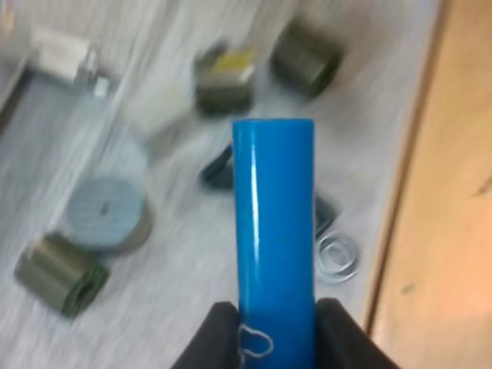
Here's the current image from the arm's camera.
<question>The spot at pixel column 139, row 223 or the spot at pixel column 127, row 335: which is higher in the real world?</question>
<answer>The spot at pixel column 139, row 223.</answer>
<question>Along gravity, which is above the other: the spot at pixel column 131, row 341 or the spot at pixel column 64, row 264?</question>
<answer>The spot at pixel column 64, row 264.</answer>
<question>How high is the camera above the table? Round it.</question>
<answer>Roughly 31 centimetres.</answer>
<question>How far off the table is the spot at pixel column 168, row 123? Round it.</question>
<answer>Roughly 4 centimetres.</answer>
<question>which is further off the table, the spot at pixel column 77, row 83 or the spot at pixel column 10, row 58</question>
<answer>The spot at pixel column 10, row 58.</answer>
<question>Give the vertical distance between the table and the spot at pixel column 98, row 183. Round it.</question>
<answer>Roughly 3 centimetres.</answer>
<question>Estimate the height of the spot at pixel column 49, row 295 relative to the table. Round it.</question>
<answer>Roughly 3 centimetres.</answer>
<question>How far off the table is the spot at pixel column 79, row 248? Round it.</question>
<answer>Roughly 3 centimetres.</answer>
